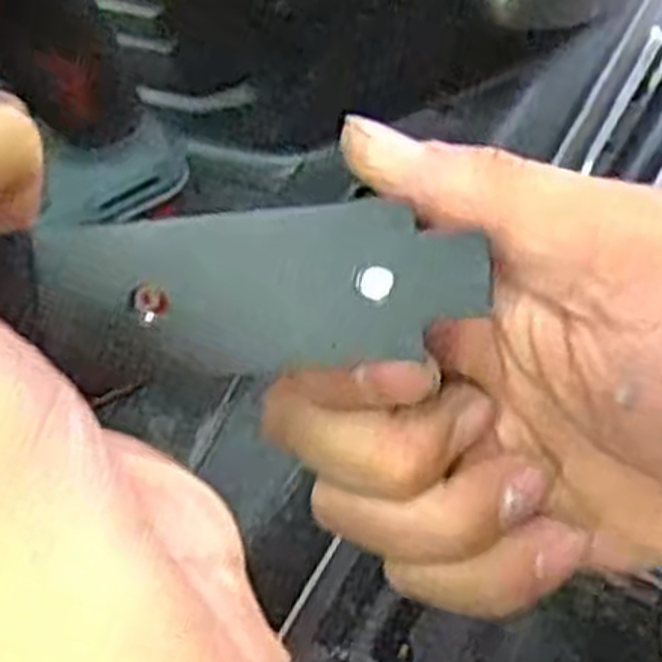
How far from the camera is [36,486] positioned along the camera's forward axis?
0.140 meters

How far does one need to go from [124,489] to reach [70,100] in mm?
263

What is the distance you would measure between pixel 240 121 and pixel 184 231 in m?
0.356

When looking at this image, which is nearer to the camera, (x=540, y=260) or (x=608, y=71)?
(x=540, y=260)

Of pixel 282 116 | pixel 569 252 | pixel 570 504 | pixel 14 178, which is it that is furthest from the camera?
pixel 282 116

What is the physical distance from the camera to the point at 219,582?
0.532ft

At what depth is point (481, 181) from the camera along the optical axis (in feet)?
0.721

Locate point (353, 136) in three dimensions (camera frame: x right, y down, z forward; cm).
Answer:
(0.5, -3.9, 22.4)

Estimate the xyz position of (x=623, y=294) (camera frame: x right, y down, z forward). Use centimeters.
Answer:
(5.9, -0.7, 22.1)

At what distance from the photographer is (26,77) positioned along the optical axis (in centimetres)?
37.6

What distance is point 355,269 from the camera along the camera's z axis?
0.673 feet

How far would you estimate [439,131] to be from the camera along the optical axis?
570mm

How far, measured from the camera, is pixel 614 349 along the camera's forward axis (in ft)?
0.731

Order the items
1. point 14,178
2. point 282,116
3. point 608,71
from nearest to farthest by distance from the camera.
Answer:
point 14,178, point 282,116, point 608,71

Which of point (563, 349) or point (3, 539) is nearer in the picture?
point (3, 539)

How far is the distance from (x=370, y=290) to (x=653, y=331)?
0.060 meters

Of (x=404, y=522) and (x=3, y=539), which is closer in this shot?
(x=3, y=539)

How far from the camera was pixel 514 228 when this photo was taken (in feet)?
0.724

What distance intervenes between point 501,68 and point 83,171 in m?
0.250

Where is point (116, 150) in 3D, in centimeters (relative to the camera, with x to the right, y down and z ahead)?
(-7.9, -6.7, 40.6)

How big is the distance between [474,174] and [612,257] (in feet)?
0.106

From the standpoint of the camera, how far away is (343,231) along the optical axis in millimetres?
204

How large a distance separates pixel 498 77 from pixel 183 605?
463mm
